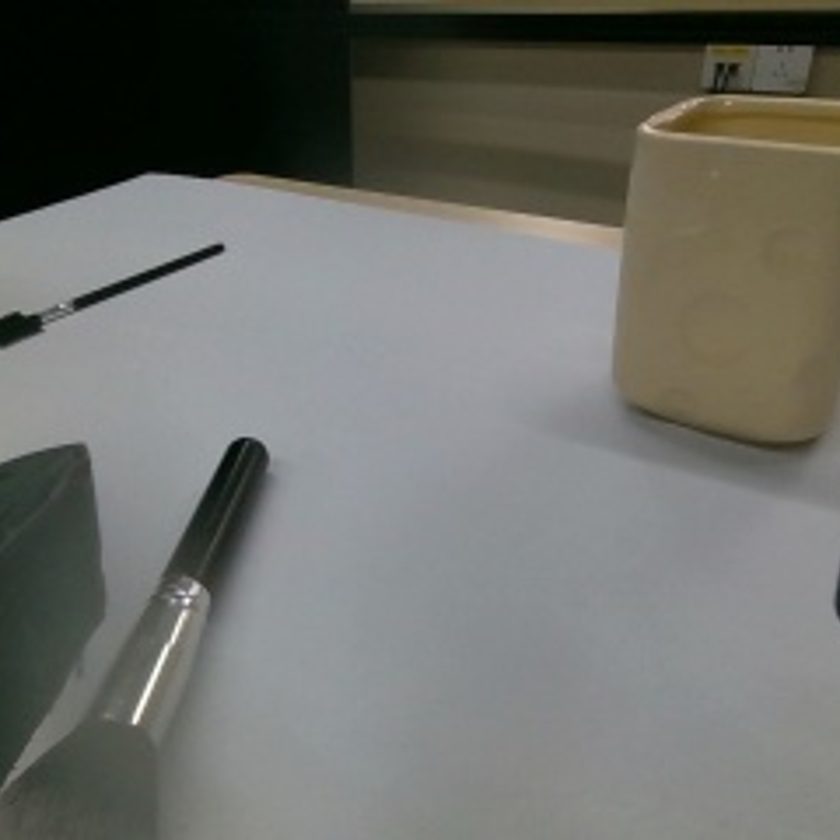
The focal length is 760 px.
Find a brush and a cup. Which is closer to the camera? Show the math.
Brush: at (82, 796), depth ≈ 16.2 cm
Cup: at (761, 201), depth ≈ 23.7 cm
Compare the depths: 16.2 < 23.7
Closer: brush
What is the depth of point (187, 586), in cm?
21.7
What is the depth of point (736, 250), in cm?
24.7
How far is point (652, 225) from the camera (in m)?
0.262
